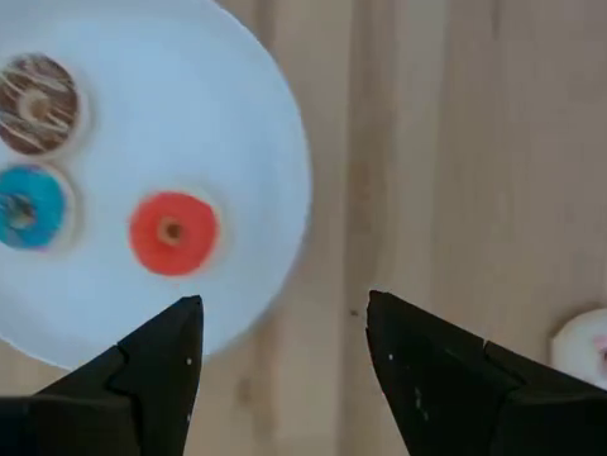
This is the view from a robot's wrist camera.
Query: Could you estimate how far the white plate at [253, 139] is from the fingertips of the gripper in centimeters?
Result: 11.2 cm
